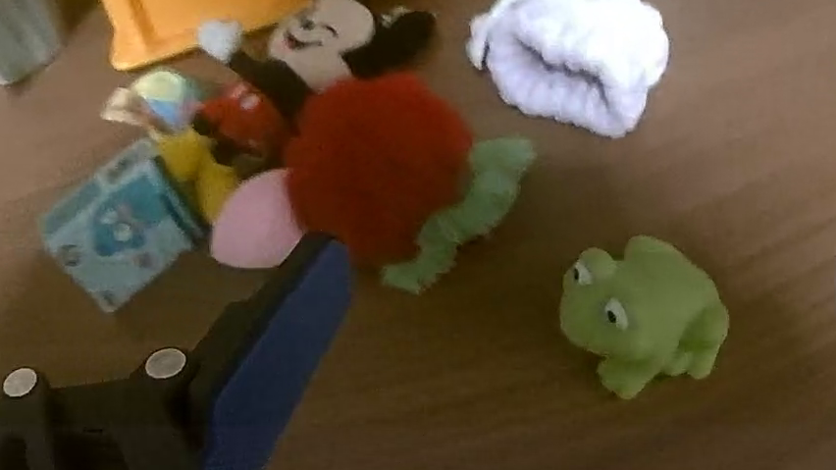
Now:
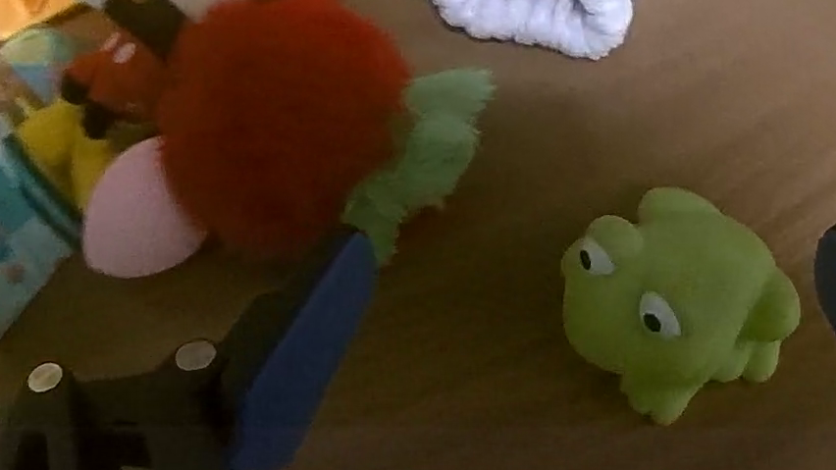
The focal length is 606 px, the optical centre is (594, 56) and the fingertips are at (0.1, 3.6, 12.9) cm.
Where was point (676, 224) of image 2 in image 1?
[643, 260]
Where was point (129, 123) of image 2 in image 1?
[250, 155]
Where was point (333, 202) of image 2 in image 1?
[412, 227]
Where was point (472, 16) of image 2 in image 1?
[523, 98]
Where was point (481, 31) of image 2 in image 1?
[530, 110]
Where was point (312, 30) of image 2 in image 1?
[402, 107]
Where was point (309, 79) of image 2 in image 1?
[404, 142]
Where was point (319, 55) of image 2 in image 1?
[411, 126]
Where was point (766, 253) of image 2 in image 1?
[711, 287]
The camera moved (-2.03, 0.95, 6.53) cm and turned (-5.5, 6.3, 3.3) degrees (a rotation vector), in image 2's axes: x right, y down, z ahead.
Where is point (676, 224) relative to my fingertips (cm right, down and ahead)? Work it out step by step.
In image 1: (643, 260)
Lens distortion: small
Corrected for the turn = (643, 260) rotated by (5.5, -6.3, -3.3) degrees = (585, 195)
Disparity in x = 585 − 676 = -91 px
Pixels from centre = 585 − 594 = -9 px
Depth = (focal length × move right − pixels from centre × move ahead) / disparity = (606 × (-2.03) − (-9) × 6.53) / (-91) = (-1230.18 − (-58.77)) / (-91) = -1171.41 / (-91) = 12.9 cm
Right of the camera = (x − centre x) × depth / focal length = (676 − 594) × 12.9 / 606 = 1.7 cm
Down from the camera = (y − centre y) × depth / focal length = (224 − 56) × 12.9 / 606 = 3.6 cm
From the fingertips = (right, down, depth) − fingertips = (1.7, 3.6, 12.9) − (0.1, 3.6, 12.9) = (1.6, 0.0, 0.0) cm
Would the fingertips close on that exact spot? yes
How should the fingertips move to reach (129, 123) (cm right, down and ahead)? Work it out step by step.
In image 1: (250, 155)
Lens distortion: too large to triangulate
Depth by eye ≈ 16.8 cm
Right of the camera ≈ -16.6 cm
Down from the camera ≈ 2.4 cm
From the fingertips = (right, down, depth) − fingertips = (-16.6, 2.4, 16.8) − (0.1, 3.6, 12.9) = (-16.7, -1.2, 3.9) cm
Would the fingertips close on that exact spot? no
